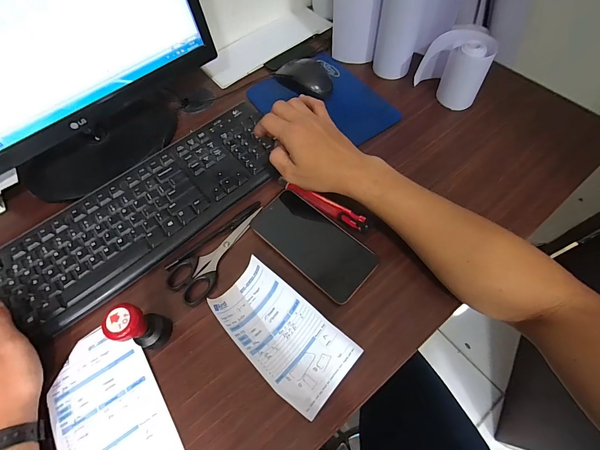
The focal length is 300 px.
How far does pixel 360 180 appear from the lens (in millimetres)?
344

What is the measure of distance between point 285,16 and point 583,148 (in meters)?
0.567

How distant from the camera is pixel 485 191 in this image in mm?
411

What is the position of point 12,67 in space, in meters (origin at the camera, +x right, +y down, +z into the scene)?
(-0.313, -0.171, 0.332)

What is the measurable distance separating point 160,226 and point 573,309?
1.503ft

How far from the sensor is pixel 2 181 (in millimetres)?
408

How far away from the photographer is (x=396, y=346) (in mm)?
339

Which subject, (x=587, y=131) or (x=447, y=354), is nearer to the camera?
(x=587, y=131)

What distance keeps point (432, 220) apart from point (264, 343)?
0.744ft

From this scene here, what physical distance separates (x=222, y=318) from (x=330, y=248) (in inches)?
20.26

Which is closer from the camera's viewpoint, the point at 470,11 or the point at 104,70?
the point at 104,70

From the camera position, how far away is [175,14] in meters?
0.399

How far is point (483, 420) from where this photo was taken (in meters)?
0.926

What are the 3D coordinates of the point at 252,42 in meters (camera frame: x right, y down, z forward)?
(-0.092, -0.354, 0.591)

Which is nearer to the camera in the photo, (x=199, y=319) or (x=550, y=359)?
(x=550, y=359)

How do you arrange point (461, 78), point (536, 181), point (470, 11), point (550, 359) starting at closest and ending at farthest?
point (550, 359), point (536, 181), point (461, 78), point (470, 11)

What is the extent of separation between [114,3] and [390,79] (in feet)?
1.358

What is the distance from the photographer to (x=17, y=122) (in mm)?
366

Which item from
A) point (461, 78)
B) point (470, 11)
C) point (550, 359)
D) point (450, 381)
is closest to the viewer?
point (550, 359)

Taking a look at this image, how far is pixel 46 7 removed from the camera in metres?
0.322

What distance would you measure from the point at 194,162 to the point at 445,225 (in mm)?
347

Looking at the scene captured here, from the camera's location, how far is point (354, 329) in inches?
13.69

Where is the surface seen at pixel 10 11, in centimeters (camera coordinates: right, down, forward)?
(-28.9, -21.4, 30.5)
